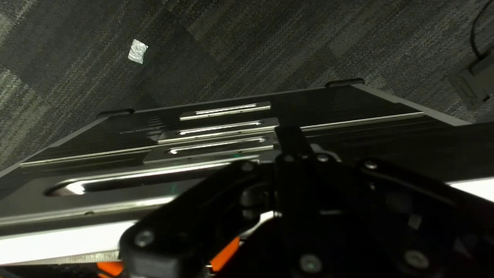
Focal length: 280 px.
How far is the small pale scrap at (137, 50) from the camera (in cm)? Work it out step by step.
Physical size ≈ 6.6 cm
Edges: (134, 61), (140, 42)
Size in the image = √((140 − 134)² + (61 − 42)²) = 20 px
Depth = focal length × physical size ÷ size in the image = 280 × 6.6 ÷ 20 = 92.4 cm
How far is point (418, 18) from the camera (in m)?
0.863
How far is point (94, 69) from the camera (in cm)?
96.2
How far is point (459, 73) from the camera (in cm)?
91.4
